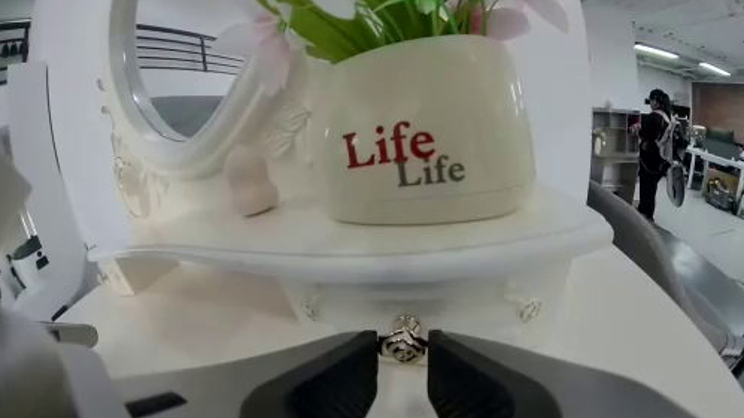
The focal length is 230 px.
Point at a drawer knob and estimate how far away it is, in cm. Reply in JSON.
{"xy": [401, 341], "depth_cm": 9.2}
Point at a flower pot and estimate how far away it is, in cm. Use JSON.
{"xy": [427, 150], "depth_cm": 8.3}
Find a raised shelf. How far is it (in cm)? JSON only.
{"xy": [366, 242], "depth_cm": 9.7}
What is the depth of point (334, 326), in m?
0.12
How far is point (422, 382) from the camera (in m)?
0.12
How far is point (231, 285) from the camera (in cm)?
24.1
